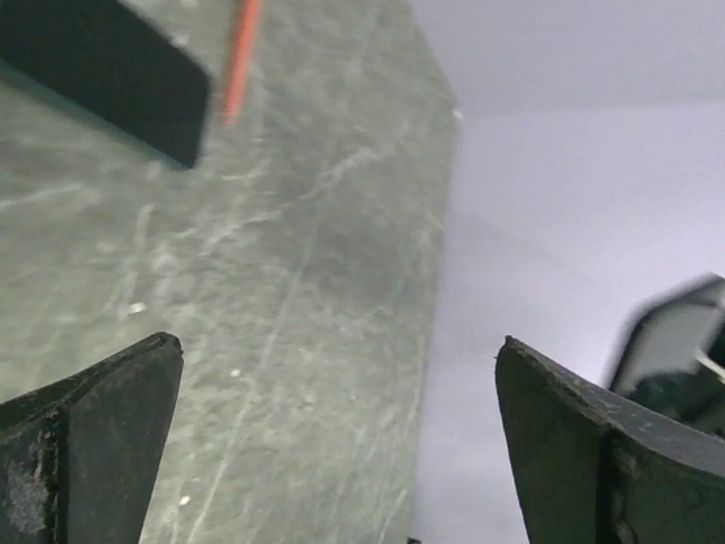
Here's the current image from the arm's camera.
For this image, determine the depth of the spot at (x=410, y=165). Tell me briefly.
From where the picture was taken, the spot at (x=410, y=165) is about 756 millimeters away.
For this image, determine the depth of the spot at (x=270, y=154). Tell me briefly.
From where the picture was taken, the spot at (x=270, y=154) is about 458 millimeters away.
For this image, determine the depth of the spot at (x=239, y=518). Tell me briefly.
From where the picture was taken, the spot at (x=239, y=518) is about 440 millimeters away.
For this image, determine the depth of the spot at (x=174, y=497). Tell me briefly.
From where the picture was taken, the spot at (x=174, y=497) is about 372 millimeters away.
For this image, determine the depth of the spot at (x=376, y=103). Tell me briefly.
From where the picture was taken, the spot at (x=376, y=103) is about 645 millimeters away.
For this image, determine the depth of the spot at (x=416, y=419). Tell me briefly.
From where the picture was taken, the spot at (x=416, y=419) is about 830 millimeters away.
